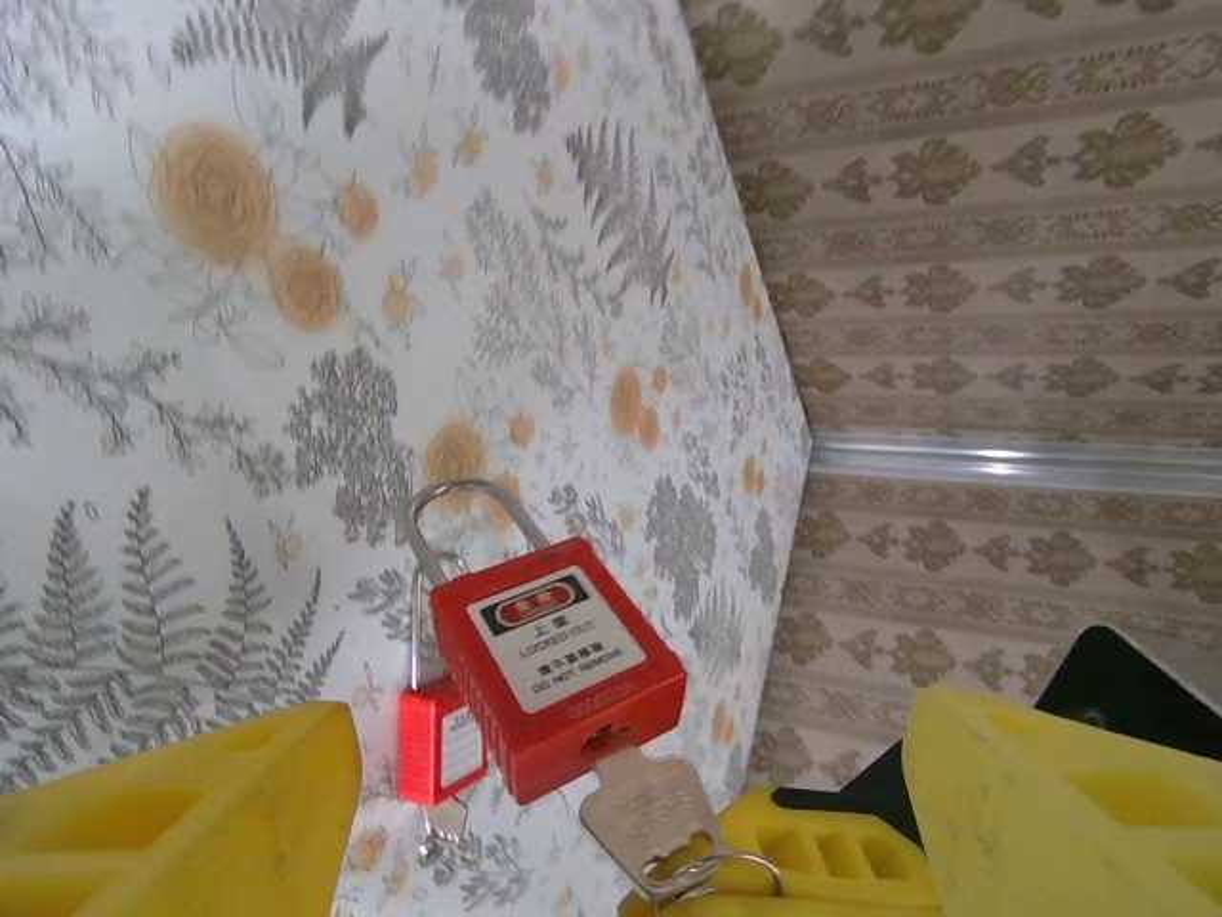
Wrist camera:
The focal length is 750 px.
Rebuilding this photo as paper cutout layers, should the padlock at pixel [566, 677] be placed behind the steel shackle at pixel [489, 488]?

no

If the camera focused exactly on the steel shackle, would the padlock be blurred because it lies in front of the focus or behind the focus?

in front of the focus

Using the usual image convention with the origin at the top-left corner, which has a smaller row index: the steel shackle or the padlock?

the steel shackle

